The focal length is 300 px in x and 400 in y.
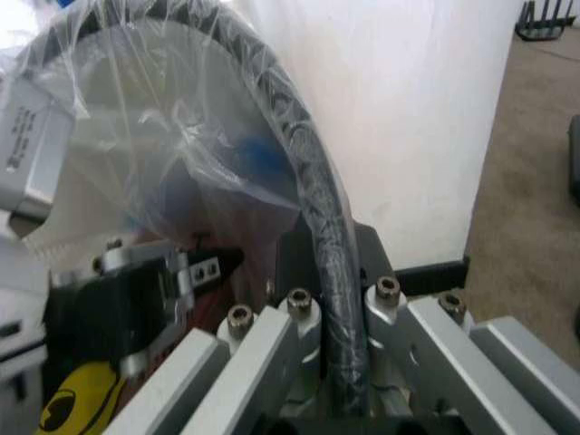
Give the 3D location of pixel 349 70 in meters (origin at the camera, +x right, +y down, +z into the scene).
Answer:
(0.087, -0.156, 0.405)

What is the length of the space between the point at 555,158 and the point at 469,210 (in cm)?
69.3

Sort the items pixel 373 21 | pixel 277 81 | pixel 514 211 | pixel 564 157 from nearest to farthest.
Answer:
1. pixel 277 81
2. pixel 373 21
3. pixel 514 211
4. pixel 564 157

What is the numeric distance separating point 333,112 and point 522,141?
97.5 centimetres

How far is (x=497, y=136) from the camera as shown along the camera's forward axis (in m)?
1.061

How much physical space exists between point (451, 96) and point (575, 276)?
0.428 m

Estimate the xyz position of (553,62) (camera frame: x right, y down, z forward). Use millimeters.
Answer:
(1582, -704, 1719)

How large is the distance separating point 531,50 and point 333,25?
7.565 feet

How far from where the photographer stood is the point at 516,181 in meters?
0.851

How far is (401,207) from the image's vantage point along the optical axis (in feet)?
1.639

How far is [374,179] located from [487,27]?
215mm

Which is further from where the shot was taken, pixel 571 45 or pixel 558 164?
pixel 571 45

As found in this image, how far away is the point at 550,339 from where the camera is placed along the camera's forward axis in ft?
1.612

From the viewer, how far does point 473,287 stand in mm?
582

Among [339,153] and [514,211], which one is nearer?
[339,153]

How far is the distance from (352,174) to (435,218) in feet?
0.569

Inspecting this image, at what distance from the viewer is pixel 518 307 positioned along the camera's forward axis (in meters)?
0.541

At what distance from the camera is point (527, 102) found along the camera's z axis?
1279 millimetres

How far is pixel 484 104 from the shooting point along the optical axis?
443 mm

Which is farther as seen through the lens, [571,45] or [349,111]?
[571,45]

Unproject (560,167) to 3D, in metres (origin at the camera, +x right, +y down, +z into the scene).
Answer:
(0.838, -0.123, 0.886)

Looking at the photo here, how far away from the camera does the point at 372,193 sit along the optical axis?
484mm

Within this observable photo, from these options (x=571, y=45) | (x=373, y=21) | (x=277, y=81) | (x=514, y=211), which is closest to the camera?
(x=277, y=81)
